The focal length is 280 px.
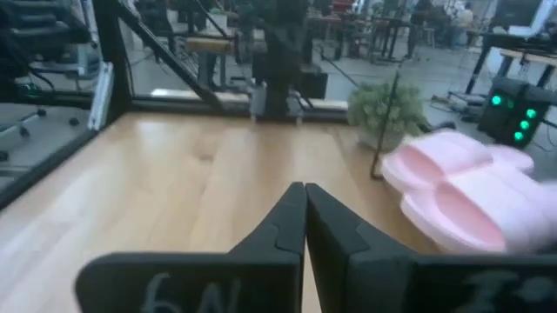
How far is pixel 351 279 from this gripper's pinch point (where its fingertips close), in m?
0.05

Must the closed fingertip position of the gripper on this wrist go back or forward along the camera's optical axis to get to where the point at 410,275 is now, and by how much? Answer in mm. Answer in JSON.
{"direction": "back", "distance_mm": 71}

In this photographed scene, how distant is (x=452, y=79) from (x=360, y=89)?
4.18 m

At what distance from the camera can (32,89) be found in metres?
0.65

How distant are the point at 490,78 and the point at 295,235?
4342mm

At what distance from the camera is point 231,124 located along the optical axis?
64.1 centimetres

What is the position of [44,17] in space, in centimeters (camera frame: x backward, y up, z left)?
(-71.3, 35.1, 59.1)

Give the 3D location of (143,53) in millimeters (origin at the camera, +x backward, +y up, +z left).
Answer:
(-652, 238, 312)

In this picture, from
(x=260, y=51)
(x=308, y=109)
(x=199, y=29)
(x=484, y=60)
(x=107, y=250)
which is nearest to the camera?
(x=107, y=250)

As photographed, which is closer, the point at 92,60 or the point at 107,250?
the point at 107,250

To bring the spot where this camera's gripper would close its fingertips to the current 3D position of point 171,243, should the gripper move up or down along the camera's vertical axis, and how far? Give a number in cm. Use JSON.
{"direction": "down", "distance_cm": 8.3}

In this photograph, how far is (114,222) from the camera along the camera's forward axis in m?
0.35

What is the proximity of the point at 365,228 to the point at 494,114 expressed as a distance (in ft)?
12.03

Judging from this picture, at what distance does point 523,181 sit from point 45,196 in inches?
22.77

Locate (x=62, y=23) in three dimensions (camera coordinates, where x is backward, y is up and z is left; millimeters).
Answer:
(-765, 363, 587)

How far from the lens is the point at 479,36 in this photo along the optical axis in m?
3.42

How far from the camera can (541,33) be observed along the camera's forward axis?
10.024ft

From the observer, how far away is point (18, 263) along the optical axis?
28.9 centimetres

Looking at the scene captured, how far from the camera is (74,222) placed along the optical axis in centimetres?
34.5

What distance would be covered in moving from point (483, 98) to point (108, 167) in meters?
4.12

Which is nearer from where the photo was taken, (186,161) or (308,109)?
(186,161)

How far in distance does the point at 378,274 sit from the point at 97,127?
64.6 cm

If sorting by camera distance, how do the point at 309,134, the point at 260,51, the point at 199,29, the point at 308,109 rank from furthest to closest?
the point at 199,29 > the point at 308,109 > the point at 309,134 > the point at 260,51

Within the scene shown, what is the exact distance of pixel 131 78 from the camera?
653 millimetres

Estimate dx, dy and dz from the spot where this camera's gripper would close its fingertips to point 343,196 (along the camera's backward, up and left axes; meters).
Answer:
(-0.326, -0.042, -0.089)

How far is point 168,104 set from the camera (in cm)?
66.9

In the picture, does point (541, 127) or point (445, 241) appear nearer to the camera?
point (445, 241)
